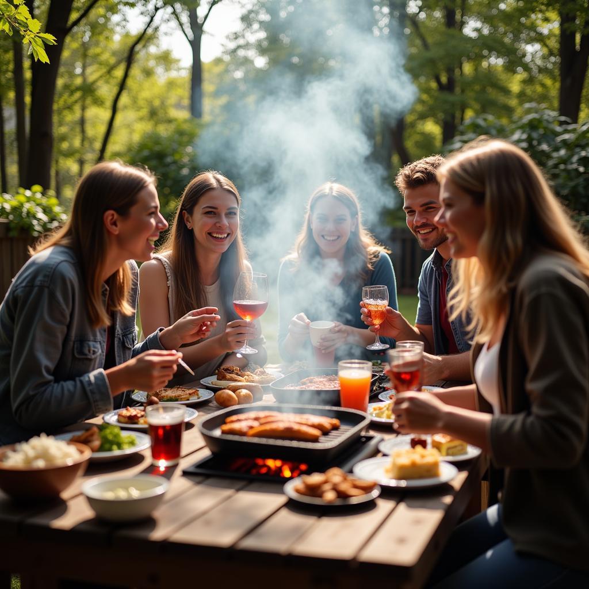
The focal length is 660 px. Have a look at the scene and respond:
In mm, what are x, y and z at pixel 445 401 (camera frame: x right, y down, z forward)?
(628, 444, 2748)

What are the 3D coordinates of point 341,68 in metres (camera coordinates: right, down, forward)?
(1.23, -5.85, 17.08)

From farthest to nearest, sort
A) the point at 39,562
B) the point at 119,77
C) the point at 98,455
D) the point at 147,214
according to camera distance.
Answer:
the point at 119,77
the point at 147,214
the point at 98,455
the point at 39,562

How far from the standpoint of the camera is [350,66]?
55.6 ft

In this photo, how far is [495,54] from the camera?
1692cm

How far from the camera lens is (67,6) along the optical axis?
944 cm

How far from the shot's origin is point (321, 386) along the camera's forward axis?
3041 mm

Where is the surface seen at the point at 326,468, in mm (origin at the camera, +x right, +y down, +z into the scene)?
(109, 586, 2225)

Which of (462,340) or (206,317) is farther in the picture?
(462,340)

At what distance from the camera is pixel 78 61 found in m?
21.3

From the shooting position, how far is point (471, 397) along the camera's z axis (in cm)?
271

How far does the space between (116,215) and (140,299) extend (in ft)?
4.93

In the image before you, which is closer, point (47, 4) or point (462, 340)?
point (462, 340)

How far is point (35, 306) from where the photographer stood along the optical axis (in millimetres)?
2566

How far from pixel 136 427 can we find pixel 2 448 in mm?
651

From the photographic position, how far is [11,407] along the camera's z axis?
2664 mm

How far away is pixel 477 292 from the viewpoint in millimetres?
2252

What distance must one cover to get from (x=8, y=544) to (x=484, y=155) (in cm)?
186

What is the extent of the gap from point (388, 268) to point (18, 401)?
318 centimetres

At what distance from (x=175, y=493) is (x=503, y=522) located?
3.33 ft

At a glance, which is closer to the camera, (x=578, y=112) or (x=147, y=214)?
(x=147, y=214)

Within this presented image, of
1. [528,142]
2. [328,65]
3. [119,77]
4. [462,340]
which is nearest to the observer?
[462,340]

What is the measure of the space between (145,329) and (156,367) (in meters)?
1.94
